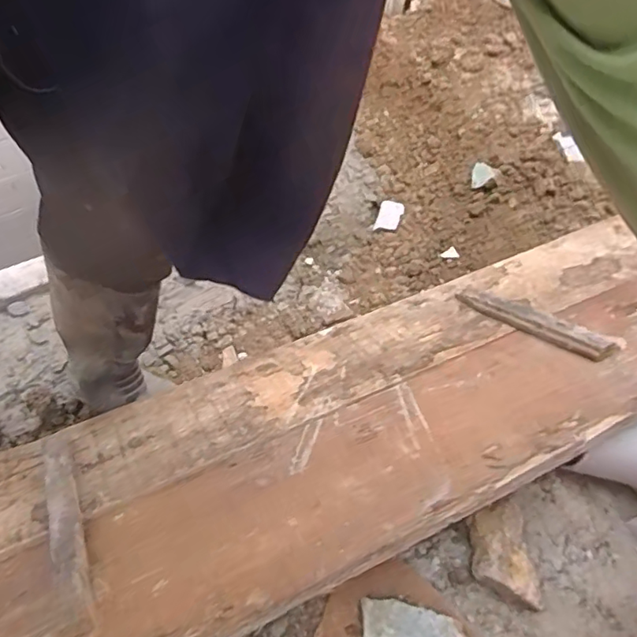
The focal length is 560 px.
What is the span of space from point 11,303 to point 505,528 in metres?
0.890

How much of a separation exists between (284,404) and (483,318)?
0.317 m

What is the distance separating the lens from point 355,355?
2.597 ft

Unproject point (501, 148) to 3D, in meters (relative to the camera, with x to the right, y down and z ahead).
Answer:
(0.397, -0.370, 1.238)

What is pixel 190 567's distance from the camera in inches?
20.50

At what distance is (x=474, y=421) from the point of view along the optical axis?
25.16 inches

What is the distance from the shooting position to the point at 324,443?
644 mm

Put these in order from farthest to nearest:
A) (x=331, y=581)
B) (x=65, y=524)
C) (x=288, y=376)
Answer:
(x=288, y=376)
(x=65, y=524)
(x=331, y=581)

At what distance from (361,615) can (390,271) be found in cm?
78.2

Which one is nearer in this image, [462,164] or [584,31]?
[584,31]

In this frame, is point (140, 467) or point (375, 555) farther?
point (140, 467)

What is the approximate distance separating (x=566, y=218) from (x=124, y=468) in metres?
0.898

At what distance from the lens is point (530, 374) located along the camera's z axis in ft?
2.261

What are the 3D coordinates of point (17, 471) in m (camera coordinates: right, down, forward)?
(-0.370, 0.189, 0.663)

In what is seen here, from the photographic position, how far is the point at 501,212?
3.882ft

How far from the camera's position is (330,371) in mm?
763

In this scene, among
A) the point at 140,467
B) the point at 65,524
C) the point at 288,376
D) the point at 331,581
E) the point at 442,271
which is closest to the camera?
the point at 331,581

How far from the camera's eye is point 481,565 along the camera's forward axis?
57.5cm

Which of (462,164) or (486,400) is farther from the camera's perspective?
(462,164)

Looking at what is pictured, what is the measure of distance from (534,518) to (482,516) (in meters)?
0.082

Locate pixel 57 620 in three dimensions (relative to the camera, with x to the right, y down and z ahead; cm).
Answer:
(-23.0, 26.7, 48.0)

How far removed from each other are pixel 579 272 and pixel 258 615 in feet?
2.297

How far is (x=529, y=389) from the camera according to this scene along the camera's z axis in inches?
26.27
